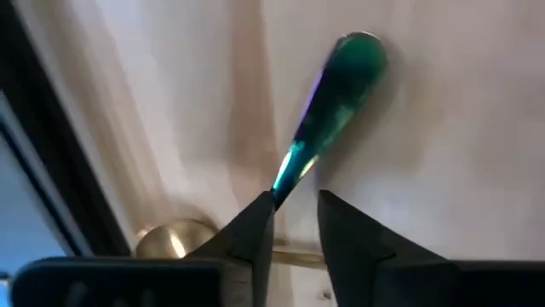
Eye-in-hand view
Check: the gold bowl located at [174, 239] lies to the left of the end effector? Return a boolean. true
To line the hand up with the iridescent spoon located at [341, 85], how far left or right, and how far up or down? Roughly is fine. 0.01 meters to the right, 0.05 meters up
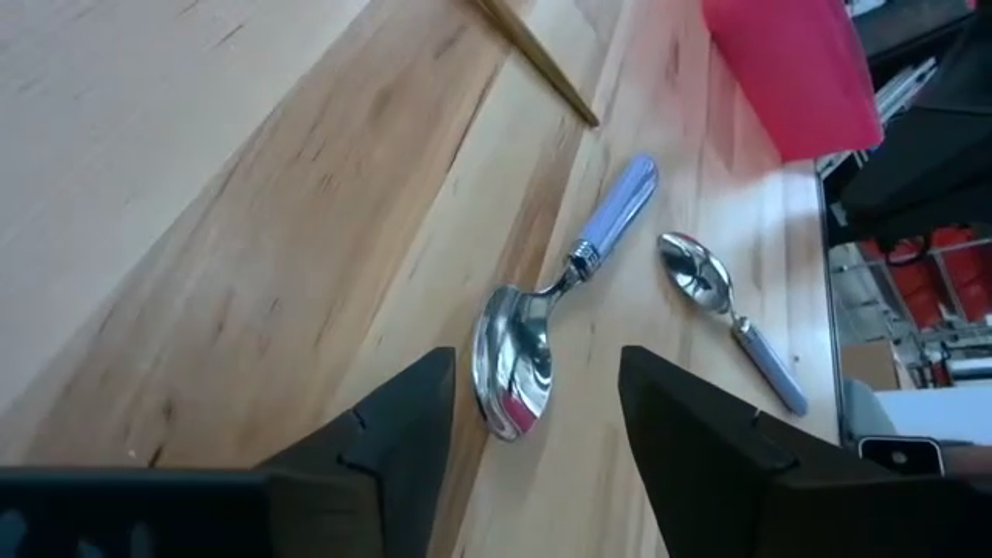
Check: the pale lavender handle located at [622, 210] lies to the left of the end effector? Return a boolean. false
